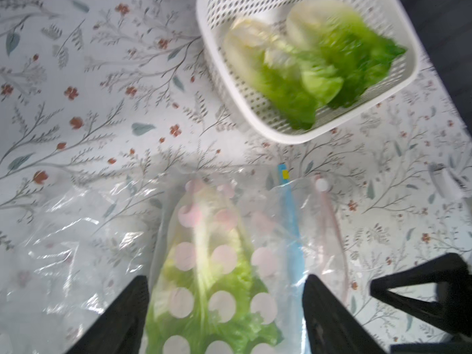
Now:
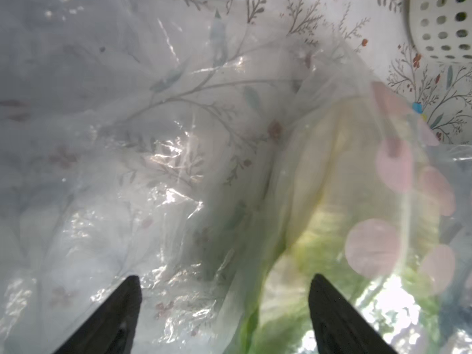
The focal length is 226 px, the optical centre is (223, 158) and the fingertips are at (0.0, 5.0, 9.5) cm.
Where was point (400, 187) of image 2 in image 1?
[191, 224]
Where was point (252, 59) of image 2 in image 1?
[150, 186]
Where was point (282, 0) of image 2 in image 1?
[159, 156]
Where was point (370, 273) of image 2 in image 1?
[186, 269]
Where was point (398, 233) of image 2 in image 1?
[194, 245]
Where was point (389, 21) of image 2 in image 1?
[232, 134]
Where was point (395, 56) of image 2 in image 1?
[245, 148]
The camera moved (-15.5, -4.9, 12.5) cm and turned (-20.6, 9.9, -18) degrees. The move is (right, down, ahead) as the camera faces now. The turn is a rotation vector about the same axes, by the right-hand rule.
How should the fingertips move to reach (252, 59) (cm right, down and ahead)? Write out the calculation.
In image 1: (150, 186)
Lens distortion: small
With the camera's turn undone = (150, 186) rotated by (20.6, -9.9, 18) degrees = (108, 70)
Shift in x = 108 - 252 = -144 px
Pixels from centre = 108 - 223 = -115 px
Depth = (focal length · move right - pixels from centre · move ahead) / shift = (226 · (-15.5) - (-115) · 12.5) / (-144) = (-3503 - (-1437.5)) / (-144) = -2065.5 / (-144) = 14.3 cm
Right of the camera ≈ 1.8 cm
Down from the camera ≈ -5.9 cm
From the fingertips = (right, down, depth) - fingertips = (1.8, -5.9, 14.3) - (0.0, 5.0, 9.5) = (1.8, -10.9, 4.8) cm
Between the fingers? no
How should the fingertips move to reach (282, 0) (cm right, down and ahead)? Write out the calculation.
In image 1: (159, 156)
Lens distortion: small
With the camera's turn undone = (159, 156) rotated by (20.6, -9.9, 18) degrees = (125, 38)
Shift in x = 125 - 282 = -157 px
Pixels from centre = 125 - 223 = -98 px
Depth = (focal length · move right - pixels from centre · move ahead) / shift = (226 · (-15.5) - (-98) · 12.5) / (-157) = (-3503 - (-1225)) / (-157) = -2278 / (-157) = 14.5 cm
Right of the camera ≈ 3.8 cm
Down from the camera ≈ -9.5 cm
From the fingertips = (right, down, depth) - fingertips = (3.8, -9.5, 14.5) - (0.0, 5.0, 9.5) = (3.8, -14.5, 5.0) cm
Between the fingers? no
